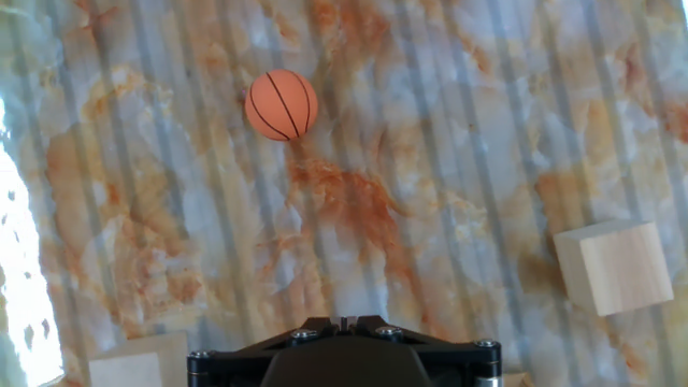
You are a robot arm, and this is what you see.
The range from the camera to point (383,215) is 352 millimeters.
The Euclidean distance from point (590,146) to point (406,138) measures 128 millimeters.
The estimated distance from point (552,17) to point (383,215) is 182 millimeters.
Relative to the camera, point (552,17) sits at a depth of 341 millimeters.
Looking through the camera, point (587,80) is about 341 millimeters away.
